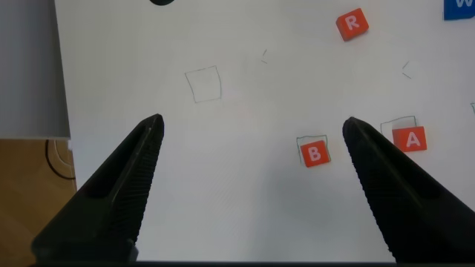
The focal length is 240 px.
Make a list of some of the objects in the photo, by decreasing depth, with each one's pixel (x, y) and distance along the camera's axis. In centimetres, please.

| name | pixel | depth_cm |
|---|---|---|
| gray panel | [33, 104] | 39.4 |
| red letter block | [315, 153] | 31.1 |
| red letter block | [350, 25] | 30.5 |
| red letter block | [412, 139] | 28.8 |

